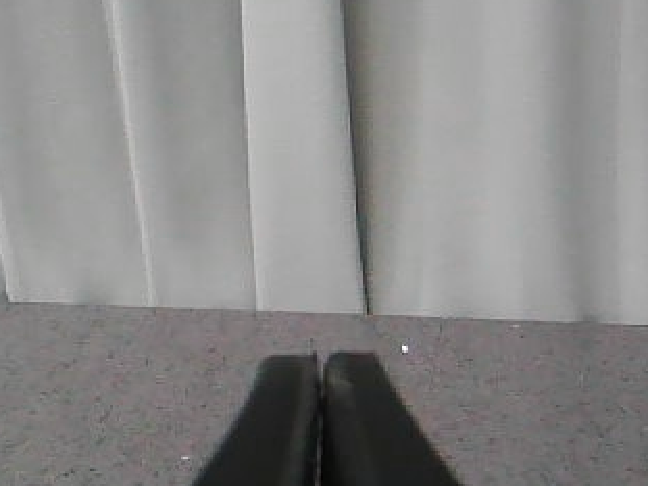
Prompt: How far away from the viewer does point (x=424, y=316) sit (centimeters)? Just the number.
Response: 85.6

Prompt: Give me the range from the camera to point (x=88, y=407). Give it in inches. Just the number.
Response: 30.4

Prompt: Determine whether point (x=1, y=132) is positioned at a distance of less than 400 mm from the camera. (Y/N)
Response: N

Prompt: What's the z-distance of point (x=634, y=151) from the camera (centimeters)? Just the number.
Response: 77.5

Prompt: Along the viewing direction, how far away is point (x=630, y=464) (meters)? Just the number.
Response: 0.670

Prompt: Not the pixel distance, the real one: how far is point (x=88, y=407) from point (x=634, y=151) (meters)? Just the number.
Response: 0.444

